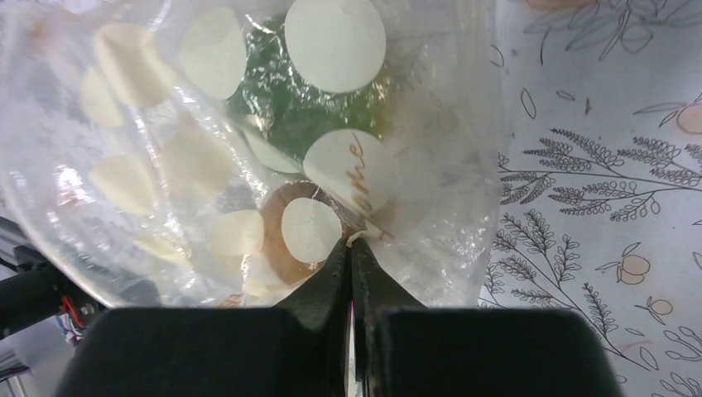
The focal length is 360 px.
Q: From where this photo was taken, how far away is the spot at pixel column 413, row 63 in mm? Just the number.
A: 158
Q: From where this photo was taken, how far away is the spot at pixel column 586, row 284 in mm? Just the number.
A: 158
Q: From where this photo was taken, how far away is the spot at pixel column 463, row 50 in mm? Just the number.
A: 154
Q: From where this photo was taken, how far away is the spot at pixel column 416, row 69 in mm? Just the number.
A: 159
